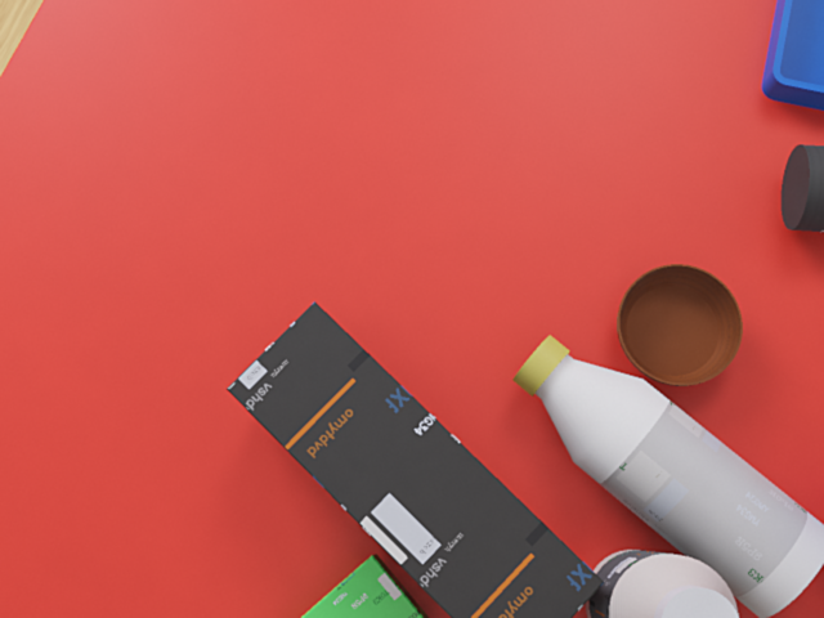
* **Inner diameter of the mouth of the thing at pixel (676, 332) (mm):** 62 mm
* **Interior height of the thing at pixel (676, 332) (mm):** 18 mm
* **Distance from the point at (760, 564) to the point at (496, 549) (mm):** 126 mm
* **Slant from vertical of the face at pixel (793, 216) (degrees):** 0°
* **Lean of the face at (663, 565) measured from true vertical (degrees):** 25°
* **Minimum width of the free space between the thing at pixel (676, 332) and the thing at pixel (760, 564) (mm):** 6 mm
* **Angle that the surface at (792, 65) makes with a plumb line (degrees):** 90°
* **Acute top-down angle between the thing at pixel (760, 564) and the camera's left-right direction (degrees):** 41°
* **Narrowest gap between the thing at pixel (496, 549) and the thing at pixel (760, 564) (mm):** 36 mm
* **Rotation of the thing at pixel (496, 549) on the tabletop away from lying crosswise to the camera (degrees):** 44°
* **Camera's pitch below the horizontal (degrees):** 78°
